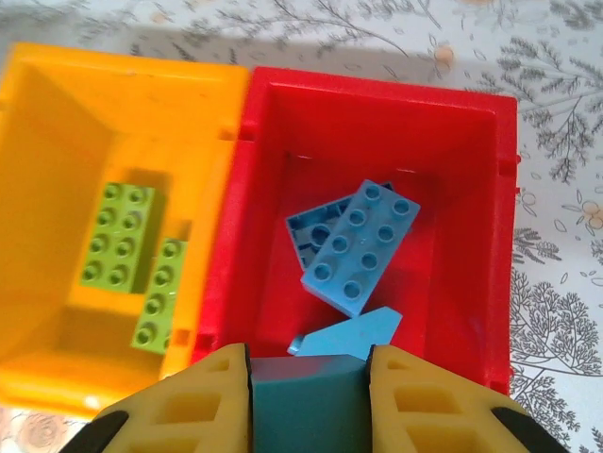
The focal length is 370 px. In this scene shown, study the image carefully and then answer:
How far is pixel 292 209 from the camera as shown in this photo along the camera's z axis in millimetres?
231

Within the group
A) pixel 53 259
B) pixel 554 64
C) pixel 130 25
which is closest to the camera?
pixel 53 259

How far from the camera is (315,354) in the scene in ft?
0.595

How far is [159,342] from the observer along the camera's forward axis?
0.654 ft

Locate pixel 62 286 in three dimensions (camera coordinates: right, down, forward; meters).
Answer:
(-0.144, 0.036, 0.221)

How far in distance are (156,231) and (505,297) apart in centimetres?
19.2

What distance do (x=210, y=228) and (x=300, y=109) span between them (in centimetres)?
7.5

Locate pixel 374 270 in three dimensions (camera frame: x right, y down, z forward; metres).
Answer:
(0.034, 0.021, 0.172)

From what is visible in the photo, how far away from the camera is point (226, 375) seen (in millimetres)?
76

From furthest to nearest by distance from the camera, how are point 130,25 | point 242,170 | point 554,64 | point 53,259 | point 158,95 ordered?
point 130,25 → point 554,64 → point 53,259 → point 158,95 → point 242,170

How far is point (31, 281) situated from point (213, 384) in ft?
0.593

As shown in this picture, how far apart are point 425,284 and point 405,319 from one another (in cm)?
2.4

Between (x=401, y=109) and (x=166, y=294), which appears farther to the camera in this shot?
(x=166, y=294)

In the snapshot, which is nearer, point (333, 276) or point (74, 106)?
point (333, 276)

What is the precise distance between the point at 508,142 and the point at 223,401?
0.499 ft

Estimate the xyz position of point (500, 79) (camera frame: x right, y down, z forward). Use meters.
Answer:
(0.135, -0.099, 0.245)

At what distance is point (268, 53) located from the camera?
10.22 inches

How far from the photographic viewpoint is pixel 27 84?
179mm

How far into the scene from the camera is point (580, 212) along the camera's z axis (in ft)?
0.734

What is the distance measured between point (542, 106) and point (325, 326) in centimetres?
20.2

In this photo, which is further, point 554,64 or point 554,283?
point 554,64

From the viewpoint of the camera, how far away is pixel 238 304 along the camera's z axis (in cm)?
16.6

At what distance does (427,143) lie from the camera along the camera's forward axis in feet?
0.636
